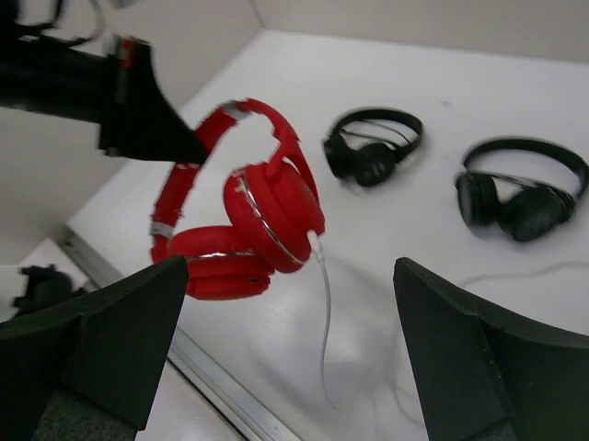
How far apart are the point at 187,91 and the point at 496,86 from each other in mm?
668

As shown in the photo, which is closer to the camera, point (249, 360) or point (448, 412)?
point (448, 412)

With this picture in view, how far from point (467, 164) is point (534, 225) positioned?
0.423 ft

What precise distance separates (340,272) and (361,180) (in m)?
0.144

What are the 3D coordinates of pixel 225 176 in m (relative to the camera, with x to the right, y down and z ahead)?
(-0.147, -0.078, 0.683)

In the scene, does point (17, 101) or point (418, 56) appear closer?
point (17, 101)

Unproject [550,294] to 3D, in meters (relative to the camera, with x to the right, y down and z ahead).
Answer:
(0.282, 0.087, 0.406)

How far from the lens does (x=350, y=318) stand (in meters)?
0.461

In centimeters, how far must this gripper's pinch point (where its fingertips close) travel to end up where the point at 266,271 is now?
10.8

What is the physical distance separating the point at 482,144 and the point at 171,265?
511 mm

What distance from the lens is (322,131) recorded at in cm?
66.9

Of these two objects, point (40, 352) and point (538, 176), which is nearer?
point (40, 352)

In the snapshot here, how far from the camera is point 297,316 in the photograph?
48.4 centimetres

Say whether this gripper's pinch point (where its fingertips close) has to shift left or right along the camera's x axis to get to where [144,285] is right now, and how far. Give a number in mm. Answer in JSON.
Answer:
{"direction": "left", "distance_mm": 43}

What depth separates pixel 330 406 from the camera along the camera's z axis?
1.350ft

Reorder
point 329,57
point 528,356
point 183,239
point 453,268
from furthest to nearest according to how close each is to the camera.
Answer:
point 329,57, point 453,268, point 183,239, point 528,356

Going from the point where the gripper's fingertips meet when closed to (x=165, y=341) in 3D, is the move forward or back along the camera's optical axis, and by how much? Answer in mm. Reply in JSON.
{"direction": "back", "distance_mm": 23}

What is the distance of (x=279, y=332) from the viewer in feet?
1.575

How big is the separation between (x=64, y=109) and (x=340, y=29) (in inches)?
27.63

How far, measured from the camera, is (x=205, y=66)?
2.903 feet

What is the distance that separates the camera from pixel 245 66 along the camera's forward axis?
2.897ft

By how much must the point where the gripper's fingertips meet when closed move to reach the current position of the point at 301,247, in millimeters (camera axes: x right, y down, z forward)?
(5, 1, 94)

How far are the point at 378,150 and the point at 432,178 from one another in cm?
9.4

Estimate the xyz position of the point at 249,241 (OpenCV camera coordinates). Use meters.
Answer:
(-0.035, 0.015, 0.239)

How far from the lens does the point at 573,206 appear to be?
0.416m

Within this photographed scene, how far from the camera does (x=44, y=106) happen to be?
276 millimetres

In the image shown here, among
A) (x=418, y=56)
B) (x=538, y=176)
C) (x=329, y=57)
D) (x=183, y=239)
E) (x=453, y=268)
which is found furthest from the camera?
(x=329, y=57)
